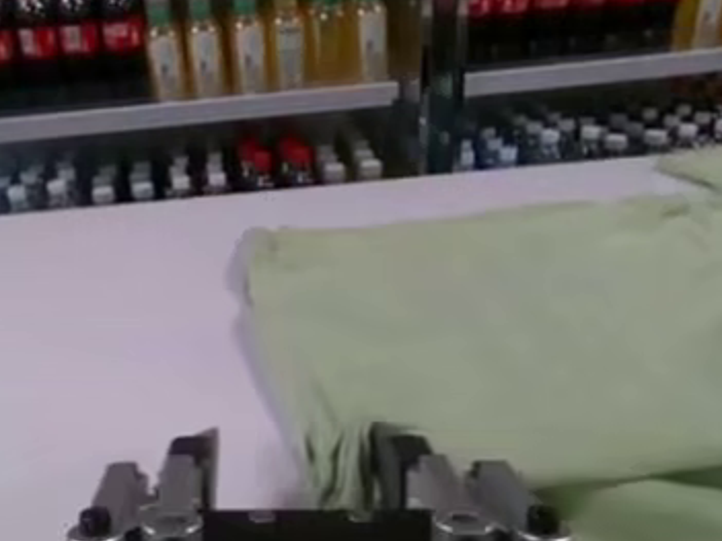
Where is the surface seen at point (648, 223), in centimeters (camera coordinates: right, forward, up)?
(18.1, 46.8, 3.0)

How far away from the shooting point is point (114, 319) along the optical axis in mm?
366

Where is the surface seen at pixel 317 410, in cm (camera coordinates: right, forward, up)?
(-2.0, 30.1, -6.2)

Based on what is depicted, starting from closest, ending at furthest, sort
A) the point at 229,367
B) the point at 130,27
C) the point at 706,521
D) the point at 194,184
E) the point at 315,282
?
the point at 706,521
the point at 229,367
the point at 315,282
the point at 130,27
the point at 194,184

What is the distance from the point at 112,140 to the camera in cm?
139.1

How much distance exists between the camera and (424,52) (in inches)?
45.28

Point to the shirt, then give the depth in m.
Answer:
(585, 307), 0.387 m

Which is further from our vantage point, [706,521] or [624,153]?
[624,153]

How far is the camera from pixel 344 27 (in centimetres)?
121.3

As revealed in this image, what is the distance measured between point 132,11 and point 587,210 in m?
0.921

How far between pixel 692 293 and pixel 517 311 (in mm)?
99

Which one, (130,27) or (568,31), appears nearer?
(130,27)

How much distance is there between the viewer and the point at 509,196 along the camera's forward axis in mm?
526

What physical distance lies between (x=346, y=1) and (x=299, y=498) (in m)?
1.097

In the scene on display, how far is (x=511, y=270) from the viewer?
41.9 centimetres

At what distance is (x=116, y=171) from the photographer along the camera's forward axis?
1.300 m

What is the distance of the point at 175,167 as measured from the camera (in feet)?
4.246

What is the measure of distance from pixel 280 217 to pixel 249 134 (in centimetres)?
91.3
